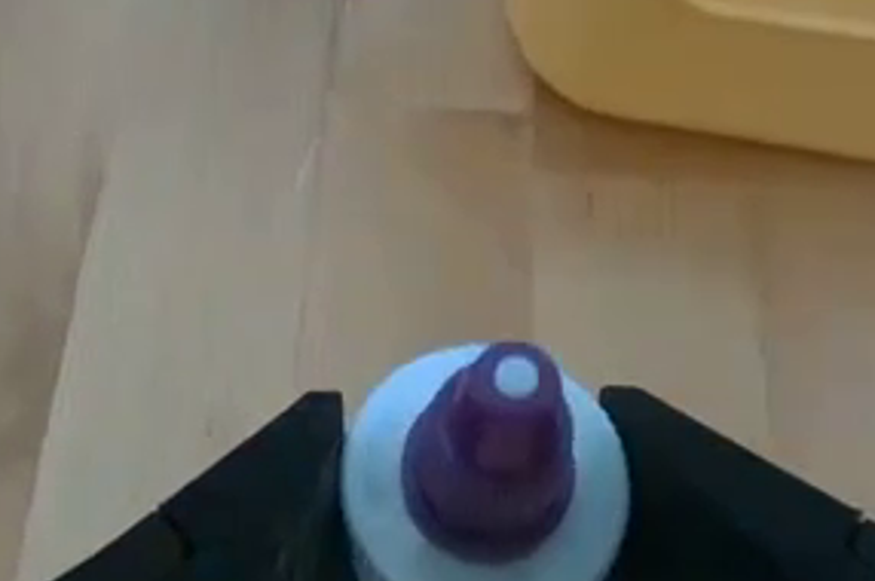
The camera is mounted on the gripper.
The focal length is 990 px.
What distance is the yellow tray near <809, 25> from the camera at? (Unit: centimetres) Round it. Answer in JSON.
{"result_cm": 18}

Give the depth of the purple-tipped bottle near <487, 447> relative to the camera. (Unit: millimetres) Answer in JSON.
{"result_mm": 82}

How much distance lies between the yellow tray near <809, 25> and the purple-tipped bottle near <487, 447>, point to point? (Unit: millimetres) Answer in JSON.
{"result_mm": 131}

